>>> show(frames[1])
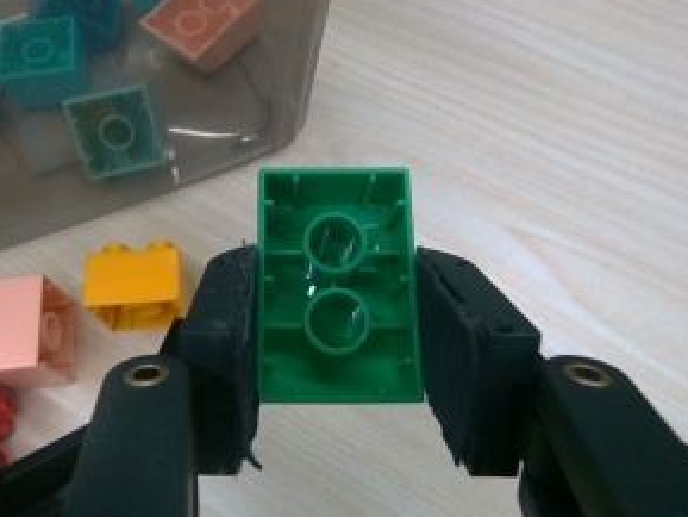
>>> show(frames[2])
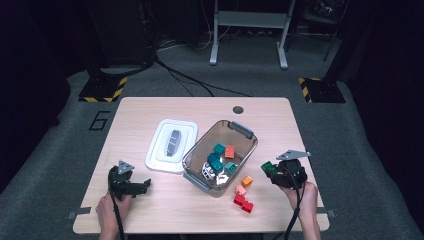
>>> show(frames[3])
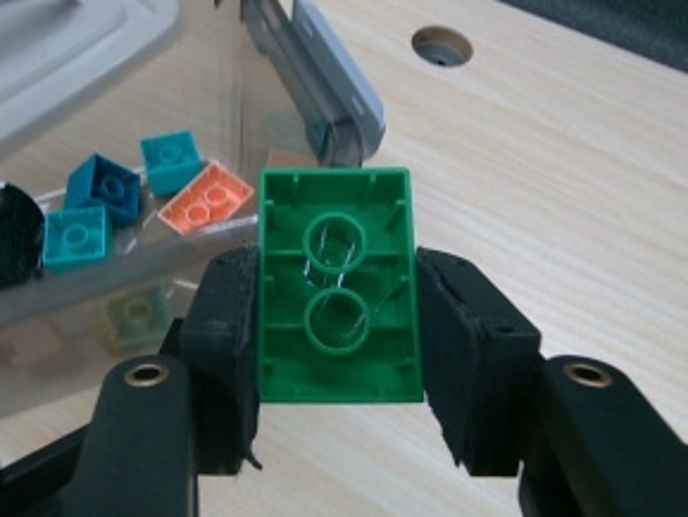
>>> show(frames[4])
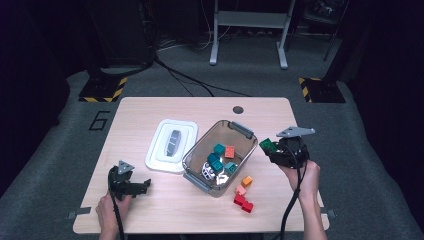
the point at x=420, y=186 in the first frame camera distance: 228 millimeters.
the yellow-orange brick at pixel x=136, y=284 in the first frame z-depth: 165 millimeters.
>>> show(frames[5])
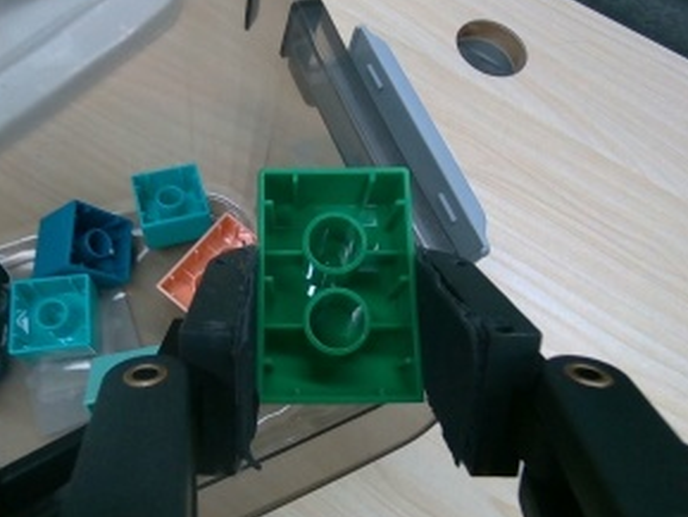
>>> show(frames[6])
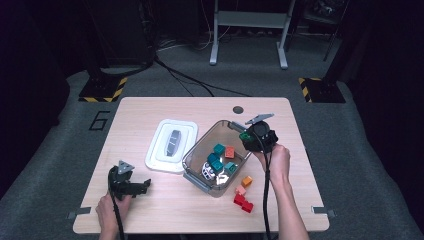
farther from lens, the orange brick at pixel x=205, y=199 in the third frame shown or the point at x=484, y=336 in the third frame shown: The orange brick at pixel x=205, y=199 in the third frame shown.
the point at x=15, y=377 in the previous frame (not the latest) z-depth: 215 millimeters.
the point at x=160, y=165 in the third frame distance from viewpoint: 303 millimeters.
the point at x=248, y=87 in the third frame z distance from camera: 260 millimeters.
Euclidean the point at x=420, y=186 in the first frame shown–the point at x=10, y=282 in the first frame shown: 162 millimeters.
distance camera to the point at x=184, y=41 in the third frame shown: 271 millimeters.
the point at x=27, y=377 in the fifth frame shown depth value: 216 millimeters.
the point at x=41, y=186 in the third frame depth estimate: 305 millimeters.
